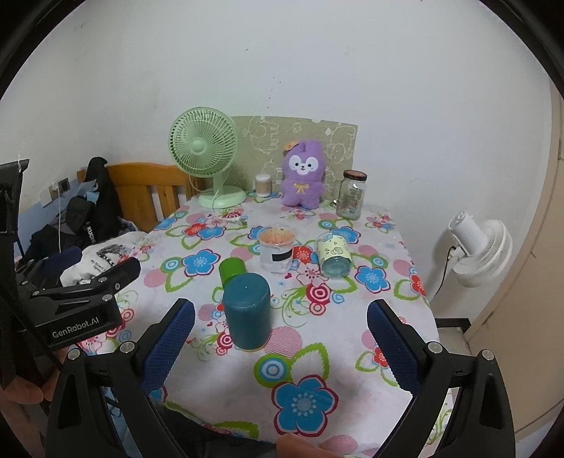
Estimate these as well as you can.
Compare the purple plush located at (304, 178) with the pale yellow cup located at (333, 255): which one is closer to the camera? The pale yellow cup is nearer.
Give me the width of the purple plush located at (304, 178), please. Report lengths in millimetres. Something like 131 mm.
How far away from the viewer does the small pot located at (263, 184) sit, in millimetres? About 748 mm from the camera.
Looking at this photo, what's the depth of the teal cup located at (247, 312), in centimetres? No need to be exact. Roughly 23 cm from the viewpoint.
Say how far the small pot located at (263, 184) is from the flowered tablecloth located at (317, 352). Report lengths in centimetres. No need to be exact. The distance is about 60 cm.
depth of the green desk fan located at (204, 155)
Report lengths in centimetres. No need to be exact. About 55 cm.
